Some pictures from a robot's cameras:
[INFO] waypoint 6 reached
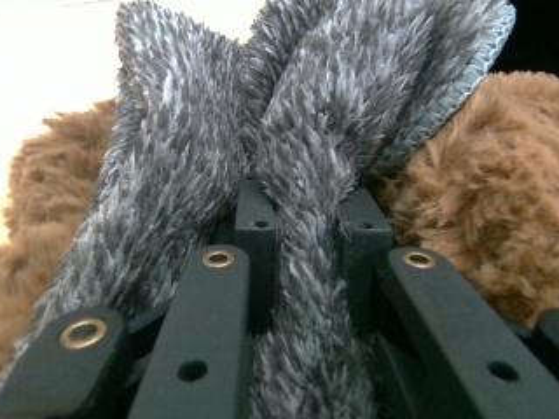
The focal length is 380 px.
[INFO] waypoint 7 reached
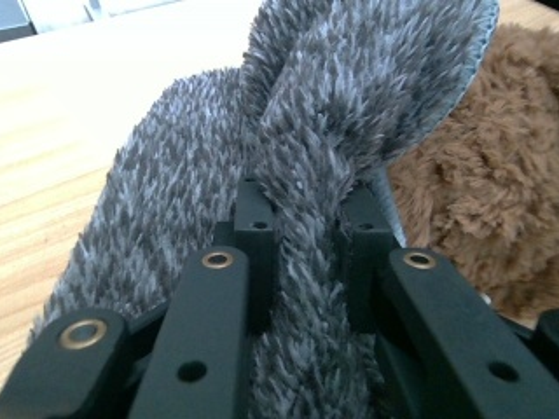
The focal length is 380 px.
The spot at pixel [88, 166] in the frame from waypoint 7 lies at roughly 9.9 inches from the camera.
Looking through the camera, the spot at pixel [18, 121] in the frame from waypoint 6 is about 10.0 inches away.
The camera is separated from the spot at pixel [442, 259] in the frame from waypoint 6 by 3.0 inches.
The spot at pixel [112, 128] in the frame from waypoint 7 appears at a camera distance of 10.9 inches.
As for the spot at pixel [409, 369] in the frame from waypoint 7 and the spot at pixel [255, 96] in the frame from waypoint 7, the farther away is the spot at pixel [255, 96] in the frame from waypoint 7.
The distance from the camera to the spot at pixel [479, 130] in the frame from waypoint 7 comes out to 6.3 inches.
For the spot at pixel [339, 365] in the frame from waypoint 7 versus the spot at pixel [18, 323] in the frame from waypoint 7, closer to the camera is the spot at pixel [339, 365] in the frame from waypoint 7.
